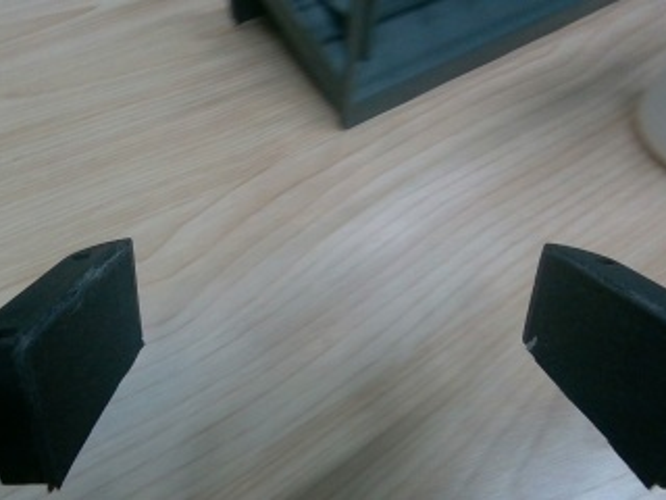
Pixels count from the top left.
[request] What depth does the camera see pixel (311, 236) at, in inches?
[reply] About 6.3 in.
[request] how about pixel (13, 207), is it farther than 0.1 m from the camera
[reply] Yes
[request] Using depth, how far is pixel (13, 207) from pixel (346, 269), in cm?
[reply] Approximately 12.7 cm.
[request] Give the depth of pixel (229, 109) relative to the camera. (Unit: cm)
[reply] Its depth is about 18.9 cm.
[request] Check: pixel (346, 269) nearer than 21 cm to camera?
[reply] Yes
